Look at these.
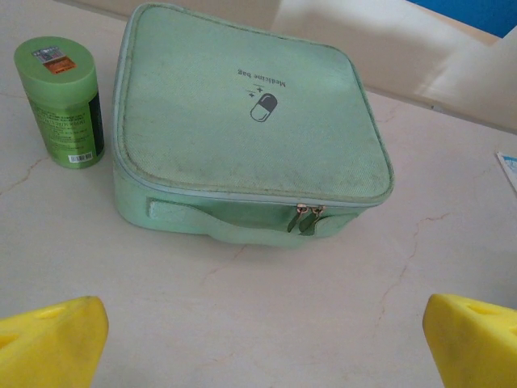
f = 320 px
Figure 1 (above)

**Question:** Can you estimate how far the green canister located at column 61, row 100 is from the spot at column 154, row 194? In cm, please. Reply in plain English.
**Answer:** Close to 9.4 cm.

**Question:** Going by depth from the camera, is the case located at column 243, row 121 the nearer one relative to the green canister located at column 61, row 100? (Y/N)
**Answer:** N.

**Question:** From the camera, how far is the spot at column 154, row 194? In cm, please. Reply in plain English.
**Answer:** Looks like 23.6 cm.

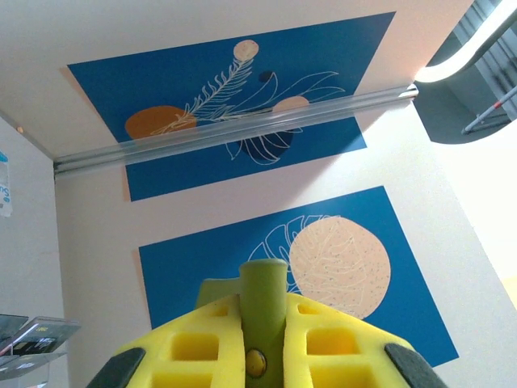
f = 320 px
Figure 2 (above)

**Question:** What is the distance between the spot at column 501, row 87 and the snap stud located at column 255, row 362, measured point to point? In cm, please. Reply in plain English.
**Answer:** That's roughly 299.3 cm.

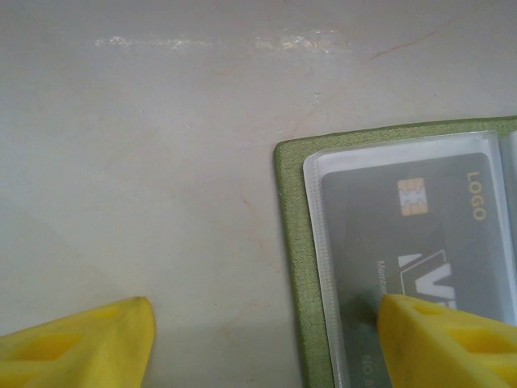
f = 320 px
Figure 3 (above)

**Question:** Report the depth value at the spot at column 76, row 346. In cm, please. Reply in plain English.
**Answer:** The spot at column 76, row 346 sits about 6.4 cm away.

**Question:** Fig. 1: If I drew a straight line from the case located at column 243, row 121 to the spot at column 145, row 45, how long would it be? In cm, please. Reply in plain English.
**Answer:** Close to 11.2 cm.

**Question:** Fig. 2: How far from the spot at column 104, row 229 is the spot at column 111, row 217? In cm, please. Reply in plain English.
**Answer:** The distance is about 2.9 cm.

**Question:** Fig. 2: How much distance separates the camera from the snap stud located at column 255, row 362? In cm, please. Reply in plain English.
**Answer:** It's roughly 5.8 cm from the lens.

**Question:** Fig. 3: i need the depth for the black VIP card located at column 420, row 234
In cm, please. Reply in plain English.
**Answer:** Depth: 10.2 cm.

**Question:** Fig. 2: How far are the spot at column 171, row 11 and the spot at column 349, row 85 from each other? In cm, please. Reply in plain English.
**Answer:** roughly 49.6 cm

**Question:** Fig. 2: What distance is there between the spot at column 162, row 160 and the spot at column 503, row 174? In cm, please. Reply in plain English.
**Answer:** Around 228.7 cm.

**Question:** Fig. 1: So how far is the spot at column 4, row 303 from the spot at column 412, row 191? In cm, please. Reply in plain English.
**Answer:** That's roughly 46.0 cm.

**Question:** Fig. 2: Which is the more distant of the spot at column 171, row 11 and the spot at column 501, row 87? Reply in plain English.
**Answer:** Looks like the spot at column 501, row 87.

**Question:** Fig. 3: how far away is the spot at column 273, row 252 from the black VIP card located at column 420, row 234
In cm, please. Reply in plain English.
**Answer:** It comes to 4.8 cm.

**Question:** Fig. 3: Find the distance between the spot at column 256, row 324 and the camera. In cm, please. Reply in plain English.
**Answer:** I'd say 9.7 cm.

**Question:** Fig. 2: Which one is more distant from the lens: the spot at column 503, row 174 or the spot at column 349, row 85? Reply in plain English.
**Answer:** Probably the spot at column 503, row 174.

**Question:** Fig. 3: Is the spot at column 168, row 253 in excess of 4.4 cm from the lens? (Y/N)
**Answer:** Y.

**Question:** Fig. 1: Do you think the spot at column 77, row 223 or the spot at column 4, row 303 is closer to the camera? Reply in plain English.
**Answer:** The spot at column 4, row 303.

